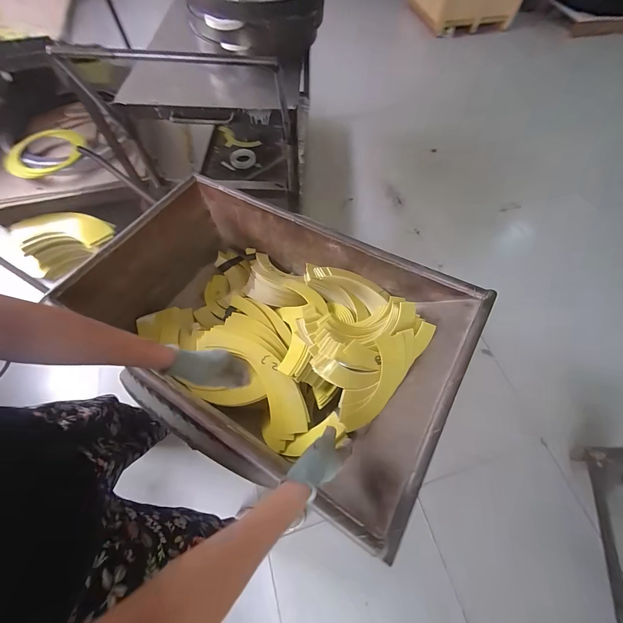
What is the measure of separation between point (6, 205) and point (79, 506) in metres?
1.95

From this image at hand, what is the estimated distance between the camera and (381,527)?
0.50 m

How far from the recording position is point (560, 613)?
91.9 cm

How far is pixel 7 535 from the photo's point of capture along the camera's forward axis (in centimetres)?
35.5

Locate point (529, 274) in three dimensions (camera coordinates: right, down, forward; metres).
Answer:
(0.741, -0.126, 0.988)

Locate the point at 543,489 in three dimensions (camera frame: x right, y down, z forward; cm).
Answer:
(89.5, 68.7, 112.1)

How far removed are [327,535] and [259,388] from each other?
2.862 ft

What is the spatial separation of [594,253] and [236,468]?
3.871 feet

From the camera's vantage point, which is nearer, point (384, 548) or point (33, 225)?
point (384, 548)

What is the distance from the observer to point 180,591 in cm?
29.0

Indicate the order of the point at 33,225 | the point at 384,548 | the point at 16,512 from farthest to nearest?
the point at 33,225
the point at 384,548
the point at 16,512

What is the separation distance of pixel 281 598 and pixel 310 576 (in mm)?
123

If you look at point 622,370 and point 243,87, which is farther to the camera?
point 243,87

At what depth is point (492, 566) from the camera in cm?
106.5

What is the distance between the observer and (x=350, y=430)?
66.9 cm

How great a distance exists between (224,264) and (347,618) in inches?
53.77

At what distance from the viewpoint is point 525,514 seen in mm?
1110

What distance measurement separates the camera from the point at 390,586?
1.10m

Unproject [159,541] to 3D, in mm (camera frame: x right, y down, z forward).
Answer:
(-269, 405, 512)

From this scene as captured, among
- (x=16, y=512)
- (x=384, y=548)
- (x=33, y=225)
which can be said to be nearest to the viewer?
(x=16, y=512)

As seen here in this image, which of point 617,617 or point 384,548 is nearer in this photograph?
point 384,548

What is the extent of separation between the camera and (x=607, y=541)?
95.8cm

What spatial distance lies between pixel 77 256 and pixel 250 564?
1.77 metres
